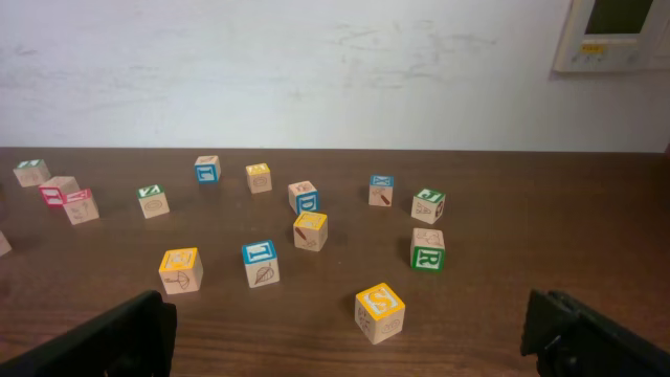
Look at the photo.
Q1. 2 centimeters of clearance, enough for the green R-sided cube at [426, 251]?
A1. no

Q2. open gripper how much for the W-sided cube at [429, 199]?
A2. Roughly 3.7 centimeters.

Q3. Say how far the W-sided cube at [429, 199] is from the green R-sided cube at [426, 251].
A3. They're about 9.0 centimeters apart.

